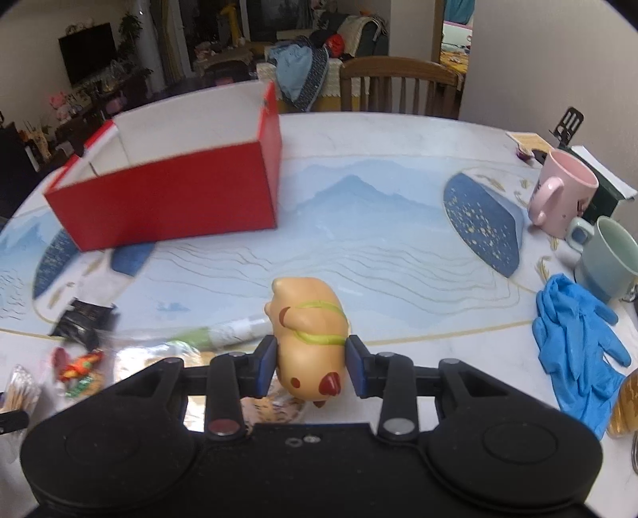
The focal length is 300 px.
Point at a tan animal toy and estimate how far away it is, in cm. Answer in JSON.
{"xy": [309, 318], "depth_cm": 13.3}
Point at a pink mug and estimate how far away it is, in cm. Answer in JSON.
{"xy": [562, 195], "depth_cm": 24.4}
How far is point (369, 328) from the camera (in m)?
0.234
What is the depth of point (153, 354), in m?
0.207
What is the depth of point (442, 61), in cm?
248.6
